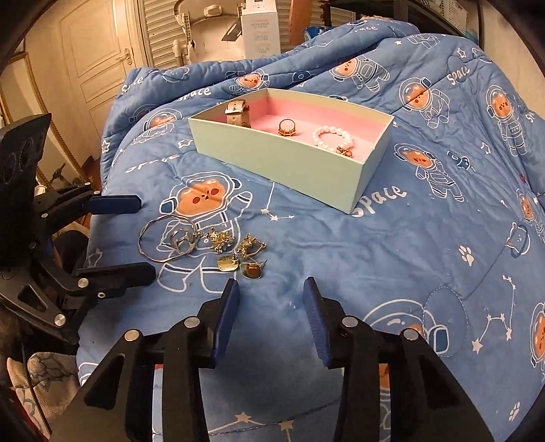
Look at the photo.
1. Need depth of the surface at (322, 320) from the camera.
About 3.1 inches.
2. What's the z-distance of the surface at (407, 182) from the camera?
About 7.1 inches.
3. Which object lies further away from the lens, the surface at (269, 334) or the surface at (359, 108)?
The surface at (359, 108).
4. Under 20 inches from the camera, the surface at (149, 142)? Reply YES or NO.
YES.
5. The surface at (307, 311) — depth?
About 4.2 inches.
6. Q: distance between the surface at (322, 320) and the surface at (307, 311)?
About 1.1 inches.
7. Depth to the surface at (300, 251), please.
About 5.4 inches.
